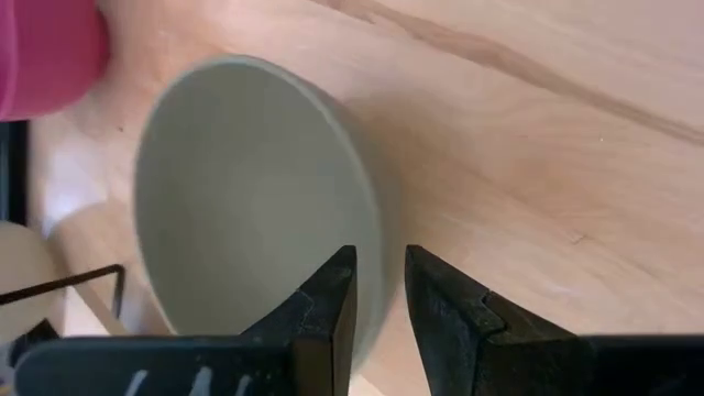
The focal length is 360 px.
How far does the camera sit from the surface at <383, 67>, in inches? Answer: approx. 6.9 in
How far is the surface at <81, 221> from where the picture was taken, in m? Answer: approx. 0.384 m
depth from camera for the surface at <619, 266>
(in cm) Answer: approx. 13.5 cm
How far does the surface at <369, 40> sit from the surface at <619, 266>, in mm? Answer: approx. 148 mm
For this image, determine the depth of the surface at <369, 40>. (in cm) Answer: approx. 17.8 cm
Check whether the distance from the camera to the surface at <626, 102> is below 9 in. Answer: yep
